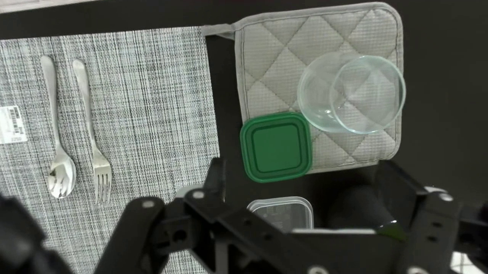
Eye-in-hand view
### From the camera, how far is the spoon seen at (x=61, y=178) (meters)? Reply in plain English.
The depth of the spoon seen at (x=61, y=178) is 0.358 m.

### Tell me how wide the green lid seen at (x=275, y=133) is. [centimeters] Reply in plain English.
To grasp the green lid seen at (x=275, y=133), the gripper must open about 8.7 cm.

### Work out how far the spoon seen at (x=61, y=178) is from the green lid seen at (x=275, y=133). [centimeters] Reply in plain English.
The green lid seen at (x=275, y=133) lies at a distance from the spoon seen at (x=61, y=178) of about 27.8 cm.

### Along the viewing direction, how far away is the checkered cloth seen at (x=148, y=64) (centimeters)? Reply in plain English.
From the viewpoint of this photo, the checkered cloth seen at (x=148, y=64) is 33.4 cm away.

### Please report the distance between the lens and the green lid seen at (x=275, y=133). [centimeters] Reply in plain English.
The range from the camera to the green lid seen at (x=275, y=133) is 35.1 cm.

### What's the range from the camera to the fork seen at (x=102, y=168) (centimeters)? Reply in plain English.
The fork seen at (x=102, y=168) lies at roughly 36.1 cm from the camera.

